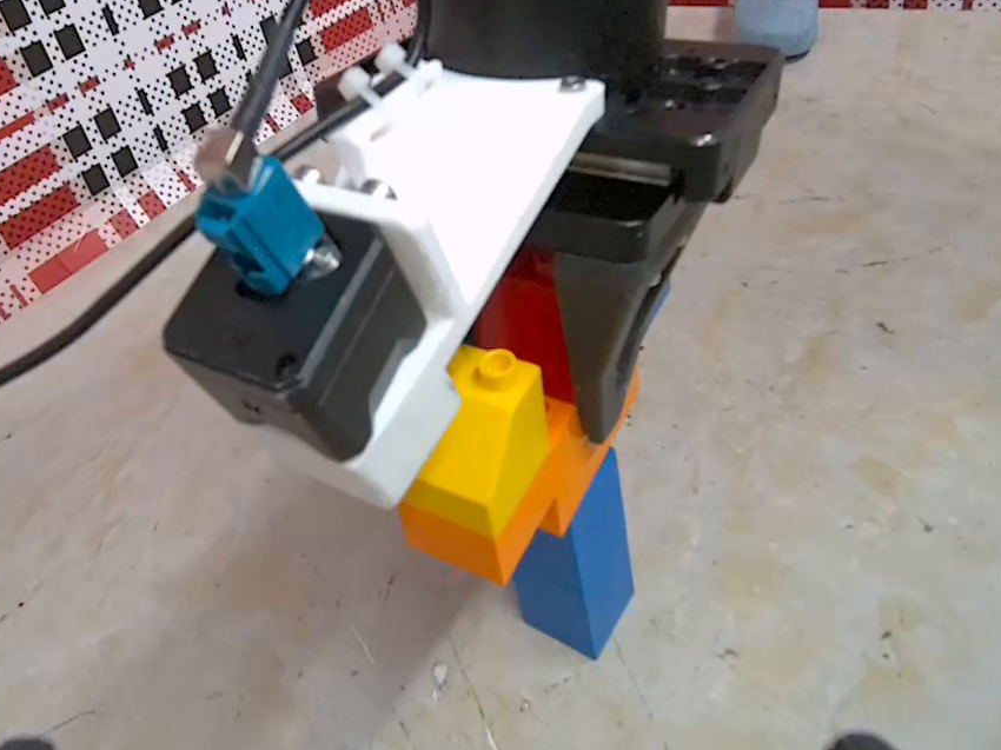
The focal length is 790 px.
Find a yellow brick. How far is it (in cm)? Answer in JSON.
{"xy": [478, 471], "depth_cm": 18.8}
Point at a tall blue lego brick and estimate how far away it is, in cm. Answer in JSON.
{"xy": [574, 575], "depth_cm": 26.7}
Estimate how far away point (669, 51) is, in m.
0.196
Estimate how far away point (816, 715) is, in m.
0.260
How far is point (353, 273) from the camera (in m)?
0.120
